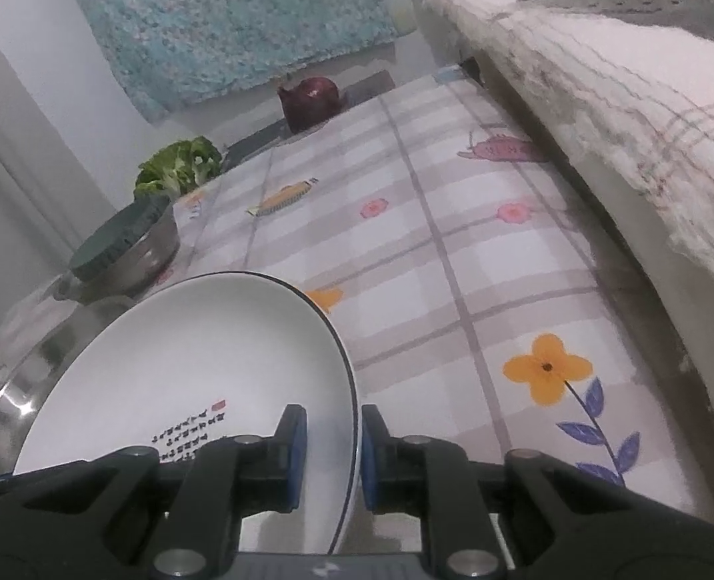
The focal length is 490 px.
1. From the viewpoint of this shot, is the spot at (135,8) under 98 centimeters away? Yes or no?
No
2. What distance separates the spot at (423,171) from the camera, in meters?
The spot at (423,171) sits about 0.365 meters away.
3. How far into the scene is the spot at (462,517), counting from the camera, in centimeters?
Somewhere near 6.8 centimeters.
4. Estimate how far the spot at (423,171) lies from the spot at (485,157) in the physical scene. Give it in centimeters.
I get 4.8 centimeters.
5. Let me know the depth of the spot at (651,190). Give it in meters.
Roughly 0.173 meters from the viewpoint.
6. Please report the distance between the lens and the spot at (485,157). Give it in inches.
Looks like 13.9 inches.
